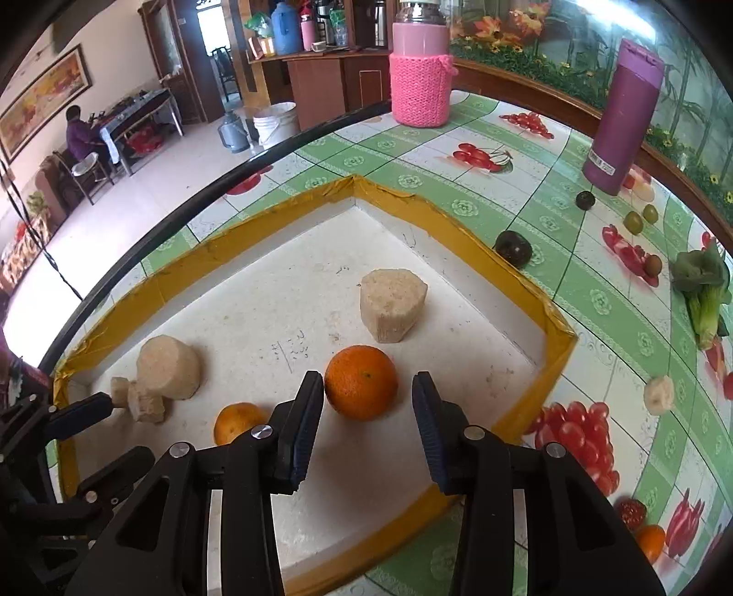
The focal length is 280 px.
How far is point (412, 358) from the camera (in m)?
0.151
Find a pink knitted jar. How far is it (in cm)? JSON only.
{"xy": [421, 79], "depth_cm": 24.4}
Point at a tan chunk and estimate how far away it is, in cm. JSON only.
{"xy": [146, 406], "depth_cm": 12.1}
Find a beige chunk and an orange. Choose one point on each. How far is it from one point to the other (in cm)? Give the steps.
Beige chunk: at (393, 295), depth ≈ 13.5 cm
Orange: at (360, 381), depth ≈ 11.7 cm
Difference in the image plane ≈ 4.0 cm
Depth difference = 13.5 − 11.7 = 1.8 cm
Straight-line distance = √(difference in the image plane² + depth difference²) = √(4.0² + 1.8²) = 4.4 cm
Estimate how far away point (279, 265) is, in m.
0.191
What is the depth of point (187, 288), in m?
0.170
